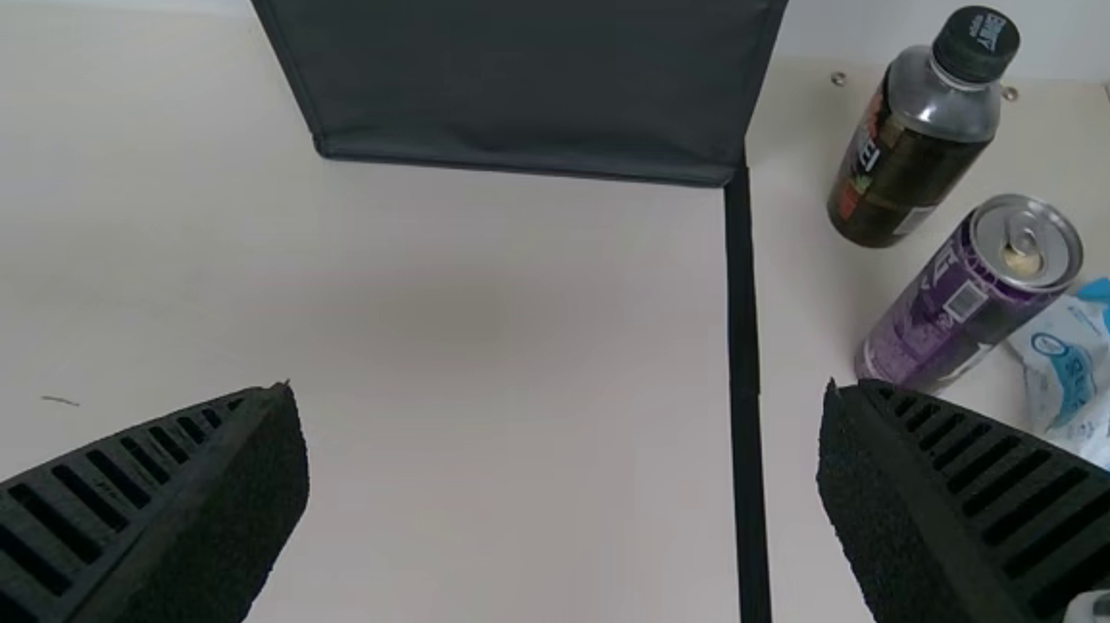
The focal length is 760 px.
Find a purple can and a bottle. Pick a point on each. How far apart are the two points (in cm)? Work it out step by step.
Purple can: pixel (1010, 258), depth ≈ 35.4 cm
Bottle: pixel (933, 110), depth ≈ 42.1 cm
Difference in the image plane ≈ 9.2 cm
Depth difference = 42.1 - 35.4 = 6.7 cm
Distance = √(difference in the image plane² + depth difference²) = √(9.2² + 6.7²) = 11.4 cm
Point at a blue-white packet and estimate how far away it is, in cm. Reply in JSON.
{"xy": [1105, 389], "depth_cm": 42.6}
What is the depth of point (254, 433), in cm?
9.7
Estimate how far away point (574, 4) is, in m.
0.412
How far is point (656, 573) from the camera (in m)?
0.424
